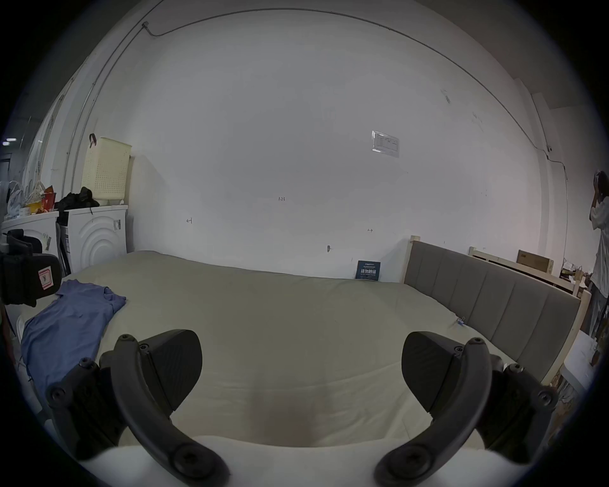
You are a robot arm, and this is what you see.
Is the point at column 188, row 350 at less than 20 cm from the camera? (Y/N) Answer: Y
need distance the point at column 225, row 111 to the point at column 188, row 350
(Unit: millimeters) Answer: roughly 1415 mm
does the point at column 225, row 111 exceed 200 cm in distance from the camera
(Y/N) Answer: N
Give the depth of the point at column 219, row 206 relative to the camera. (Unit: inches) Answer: The point at column 219, row 206 sits about 42.5 in away.
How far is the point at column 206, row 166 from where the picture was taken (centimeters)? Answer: Around 102.6 cm.
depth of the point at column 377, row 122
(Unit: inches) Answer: Maybe 40.7 in.
